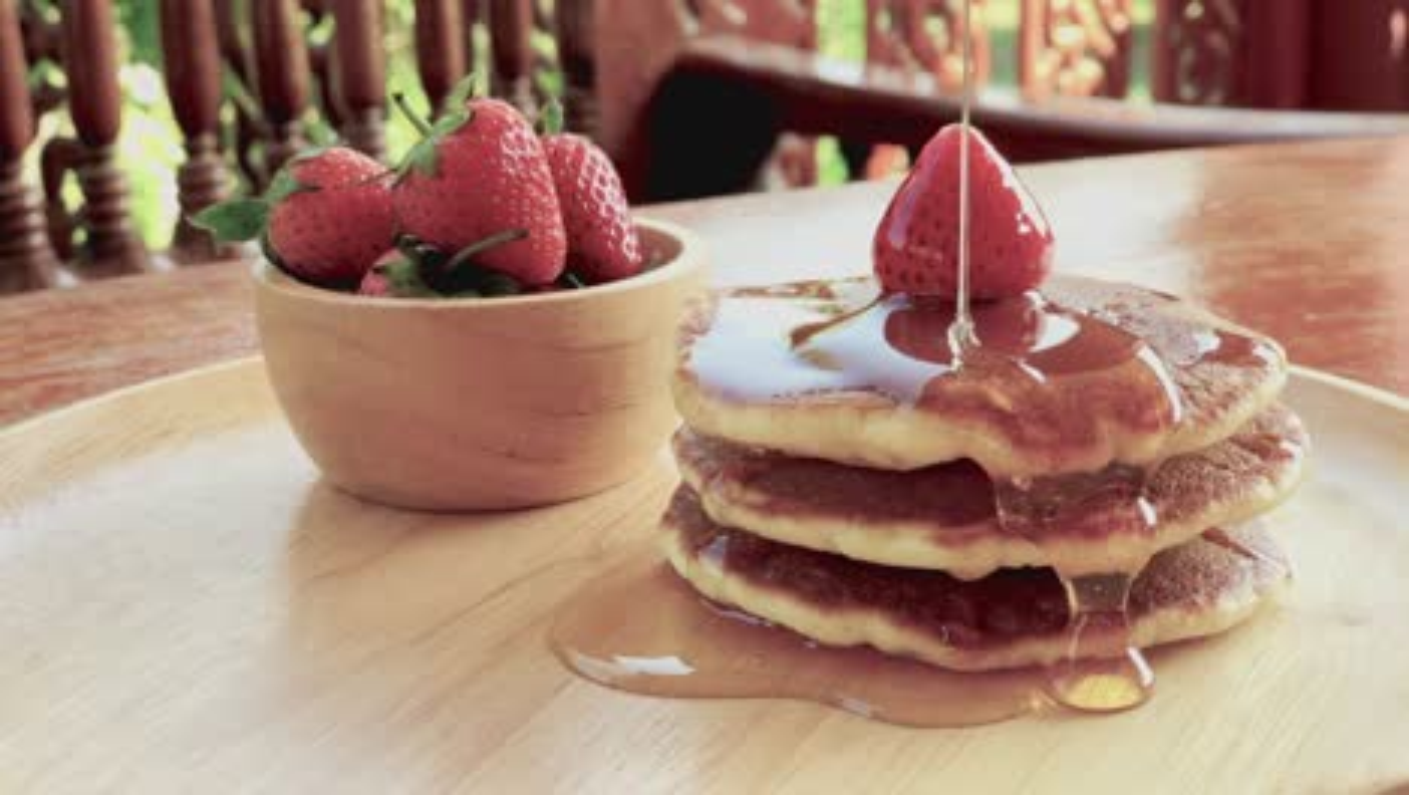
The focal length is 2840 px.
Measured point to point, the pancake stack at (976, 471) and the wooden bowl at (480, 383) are 11 cm apart.
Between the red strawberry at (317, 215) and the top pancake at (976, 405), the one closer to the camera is the top pancake.
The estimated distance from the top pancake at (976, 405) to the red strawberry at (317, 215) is 16 cm.
